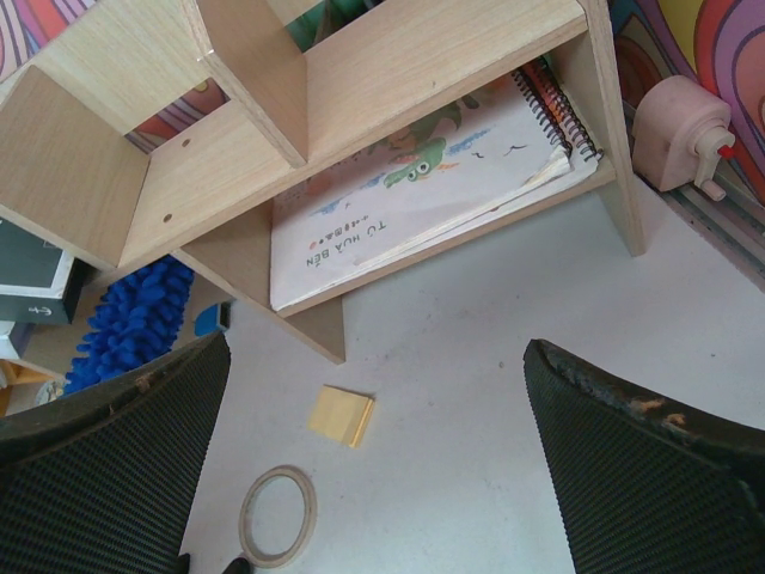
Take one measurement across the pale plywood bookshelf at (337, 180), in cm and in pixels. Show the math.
Physical size ≈ 32.1 cm
Opposite edges: (337, 32), (337, 360)
Size in pixels = 360 - 32 = 328 px
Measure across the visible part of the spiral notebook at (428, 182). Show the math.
Physical size ≈ 29.4 cm
Opposite edges: (271, 265), (567, 110)
Size in pixels = sqrt((567 - 271)^2 + (265 - 110)^2) = 334 px
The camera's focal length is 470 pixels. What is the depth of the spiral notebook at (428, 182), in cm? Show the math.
Distance from the camera = focal length * physical size / size in pixels = 470 * 29.4 / 334 = 41.4 cm
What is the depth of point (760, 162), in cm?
41.0
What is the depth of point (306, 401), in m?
0.537
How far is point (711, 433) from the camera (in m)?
0.075
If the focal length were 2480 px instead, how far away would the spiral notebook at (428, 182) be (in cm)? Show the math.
Distance from the camera = focal length * physical size / size in pixels = 2480 * 29.4 / 334 = 218.3 cm
